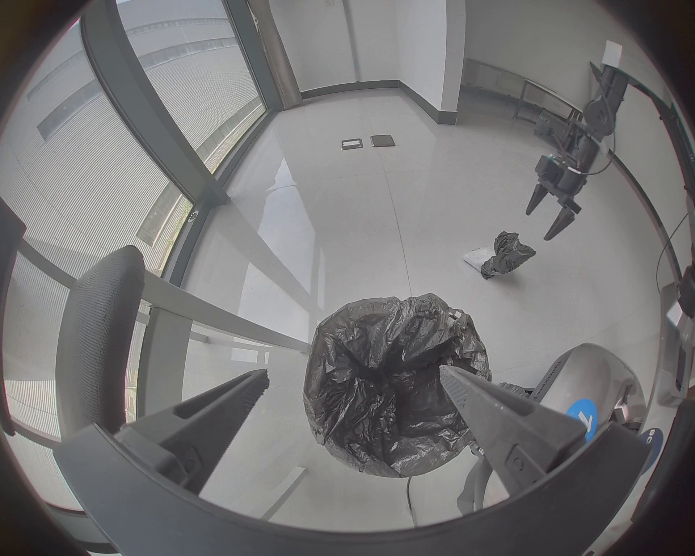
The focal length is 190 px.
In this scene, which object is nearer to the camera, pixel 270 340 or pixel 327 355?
pixel 327 355

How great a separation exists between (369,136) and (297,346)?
1.125 meters

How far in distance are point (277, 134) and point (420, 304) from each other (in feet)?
5.119

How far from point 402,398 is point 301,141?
1.347m

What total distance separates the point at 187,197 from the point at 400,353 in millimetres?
1141

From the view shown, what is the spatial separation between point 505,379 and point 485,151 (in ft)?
3.662

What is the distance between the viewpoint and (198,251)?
0.706m

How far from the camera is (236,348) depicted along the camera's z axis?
1.644 feet

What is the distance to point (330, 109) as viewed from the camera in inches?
48.72

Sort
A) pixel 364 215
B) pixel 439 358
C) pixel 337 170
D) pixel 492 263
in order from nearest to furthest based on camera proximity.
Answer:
pixel 439 358 < pixel 492 263 < pixel 364 215 < pixel 337 170

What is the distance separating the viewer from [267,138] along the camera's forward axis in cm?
113.0

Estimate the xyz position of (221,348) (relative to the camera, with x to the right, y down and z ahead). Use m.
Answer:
(-0.399, 0.218, 0.506)

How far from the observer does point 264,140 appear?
112.4 cm

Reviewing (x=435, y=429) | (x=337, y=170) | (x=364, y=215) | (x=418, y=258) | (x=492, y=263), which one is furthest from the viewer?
(x=337, y=170)

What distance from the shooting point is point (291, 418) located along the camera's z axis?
40.3 centimetres

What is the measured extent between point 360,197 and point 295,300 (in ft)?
1.496

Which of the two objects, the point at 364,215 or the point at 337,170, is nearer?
the point at 364,215

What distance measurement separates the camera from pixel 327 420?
0.203 metres

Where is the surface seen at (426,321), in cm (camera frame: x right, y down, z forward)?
(11.0, 5.9, 24.8)

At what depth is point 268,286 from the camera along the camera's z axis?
0.577m

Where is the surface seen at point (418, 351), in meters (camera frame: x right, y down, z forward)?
(0.106, 0.108, 0.261)

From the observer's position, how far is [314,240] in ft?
2.065

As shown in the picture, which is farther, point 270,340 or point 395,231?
point 395,231
